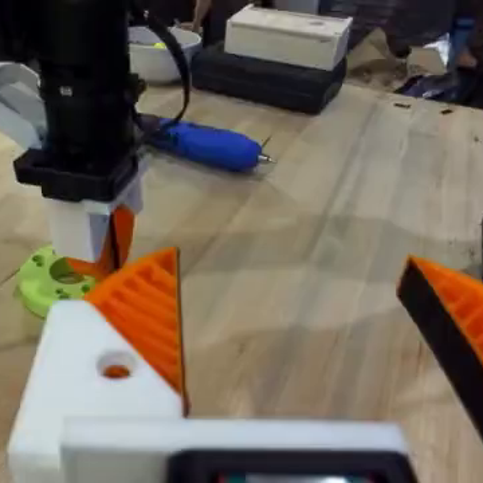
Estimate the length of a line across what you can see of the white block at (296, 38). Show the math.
True size ≈ 19.2 cm
Opposite edges: (227, 30), (346, 45)
Size in the image = √((346 - 227)² + (45 - 30)²) = 120 px
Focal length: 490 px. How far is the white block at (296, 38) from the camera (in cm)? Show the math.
Depth = focal length · true size / size in the image = 490 · 19.2 / 120 = 78.4 cm
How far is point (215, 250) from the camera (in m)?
0.477
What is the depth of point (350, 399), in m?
0.344
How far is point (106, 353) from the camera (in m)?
0.138
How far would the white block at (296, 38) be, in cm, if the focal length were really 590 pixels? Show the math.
Depth = focal length · true size / size in the image = 590 · 19.2 / 120 = 94.4 cm
